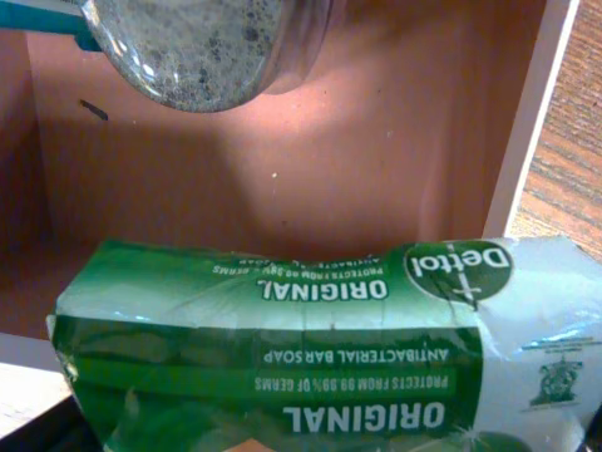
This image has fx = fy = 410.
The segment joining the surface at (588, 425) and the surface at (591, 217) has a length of 0.160 m.
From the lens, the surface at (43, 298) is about 0.164 m away.
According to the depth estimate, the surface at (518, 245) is 0.063 m from the camera.
